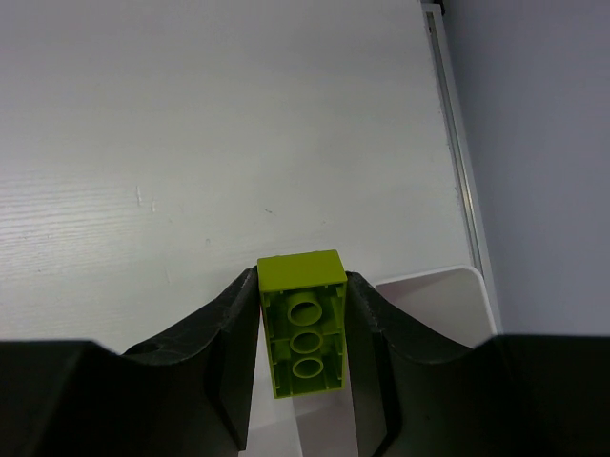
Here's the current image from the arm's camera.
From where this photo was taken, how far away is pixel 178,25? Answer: 0.308 m
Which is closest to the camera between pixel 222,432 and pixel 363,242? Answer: Pixel 222,432
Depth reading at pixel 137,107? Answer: 0.289 m
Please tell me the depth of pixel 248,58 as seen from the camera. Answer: 0.317 m
